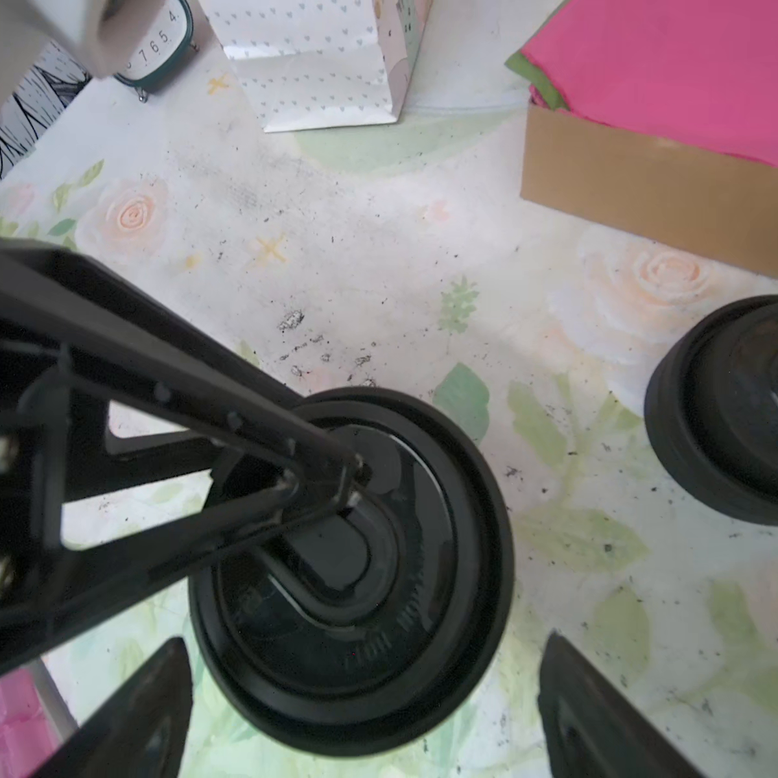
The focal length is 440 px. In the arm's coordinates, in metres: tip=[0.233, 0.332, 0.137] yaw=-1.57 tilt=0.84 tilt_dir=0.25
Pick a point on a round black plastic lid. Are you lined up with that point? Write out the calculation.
Round black plastic lid: pixel (433, 539)
Going straight down, the gripper lands at: (372, 652)
Gap right in the image: about 0.015 m
Gap up in the image: about 0.023 m
Image right, in the arm's axes = (cos(yaw), sin(yaw)) = (cos(-1.57), sin(-1.57)) = (0.001, -1.000)
Image up, in the arm's axes = (-sin(yaw), cos(yaw)) = (1.000, 0.001)
Move = gap right * image right + gap up * image up = 0.015 * (0.001, -1.000) + 0.023 * (1.000, 0.001) = (0.023, -0.015) m
Target = tip + move = (0.233, 0.332) + (0.023, -0.015) = (0.256, 0.317) m
Length of the move = sqrt(0.023^2 + (-0.015)^2) = 0.027 m
Lined up (within 0.02 m)? 0.027 >= 0.02, so no
